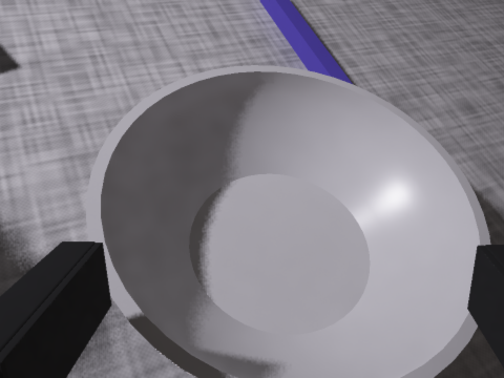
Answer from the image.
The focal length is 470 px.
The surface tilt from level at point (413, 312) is 46°.
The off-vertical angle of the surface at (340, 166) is 50°.
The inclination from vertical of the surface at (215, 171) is 53°.
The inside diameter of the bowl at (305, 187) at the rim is 132 millimetres.
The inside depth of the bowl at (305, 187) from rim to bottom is 34 millimetres.
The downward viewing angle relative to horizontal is 51°.
